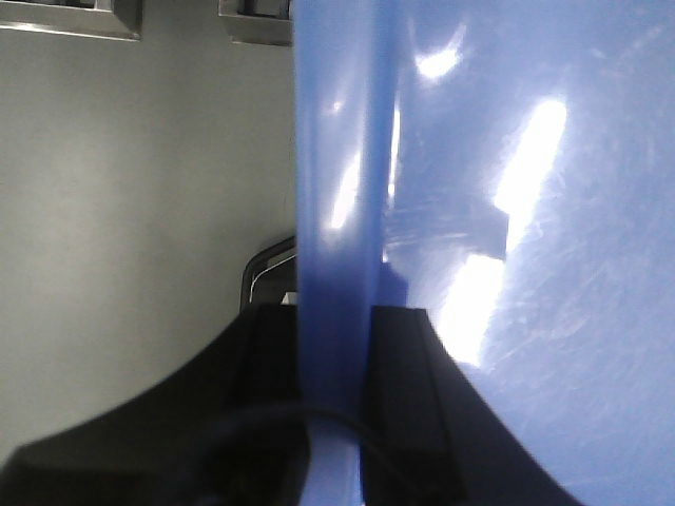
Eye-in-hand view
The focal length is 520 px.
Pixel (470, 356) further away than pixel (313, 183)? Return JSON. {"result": true}
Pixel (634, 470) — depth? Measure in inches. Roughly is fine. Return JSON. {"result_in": 7}
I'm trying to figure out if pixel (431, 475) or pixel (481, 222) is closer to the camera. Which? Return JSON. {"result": "pixel (431, 475)"}
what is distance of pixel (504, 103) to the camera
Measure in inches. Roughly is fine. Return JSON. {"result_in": 5}
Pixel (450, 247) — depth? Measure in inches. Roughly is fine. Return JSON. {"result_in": 5}
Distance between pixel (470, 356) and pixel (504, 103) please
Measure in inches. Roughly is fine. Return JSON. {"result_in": 3}
